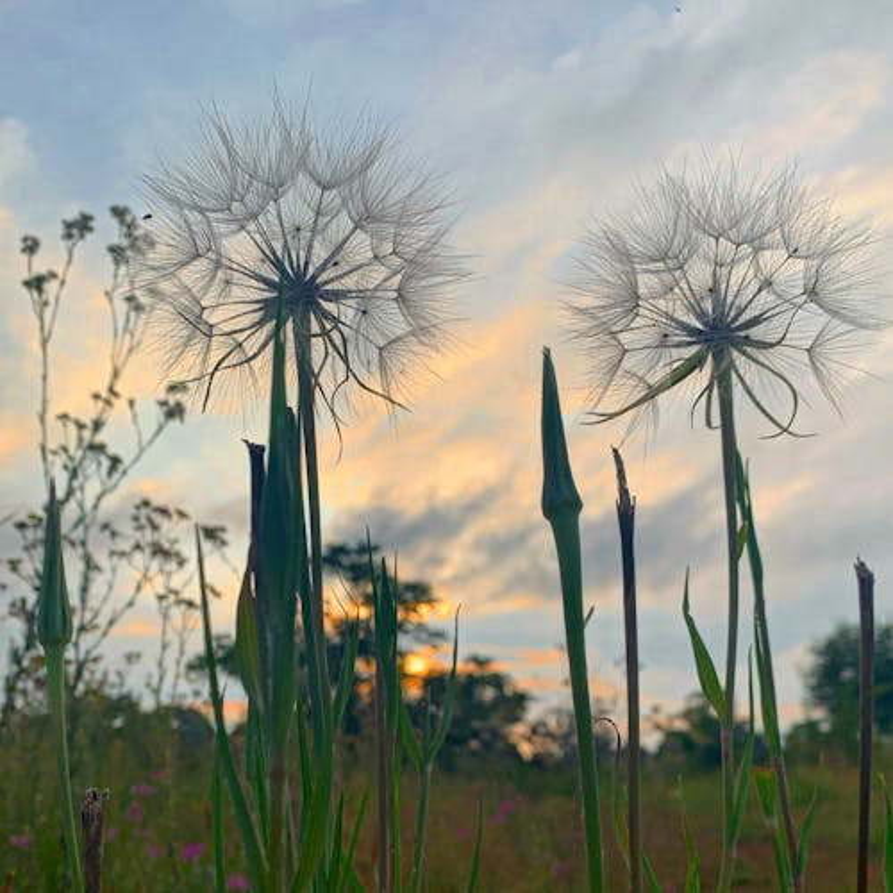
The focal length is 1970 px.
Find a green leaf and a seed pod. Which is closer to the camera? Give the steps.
Green leaf: at (743, 768), depth ≈ 70.7 cm
Seed pod: at (54, 583), depth ≈ 59.3 cm
Depths: 59.3 < 70.7
Answer: seed pod
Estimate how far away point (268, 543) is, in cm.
50.7
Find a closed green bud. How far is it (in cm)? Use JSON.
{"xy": [556, 450], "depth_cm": 56.6}
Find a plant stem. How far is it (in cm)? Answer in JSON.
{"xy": [315, 531], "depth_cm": 61.3}
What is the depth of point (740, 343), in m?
0.874
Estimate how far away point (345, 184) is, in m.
0.842
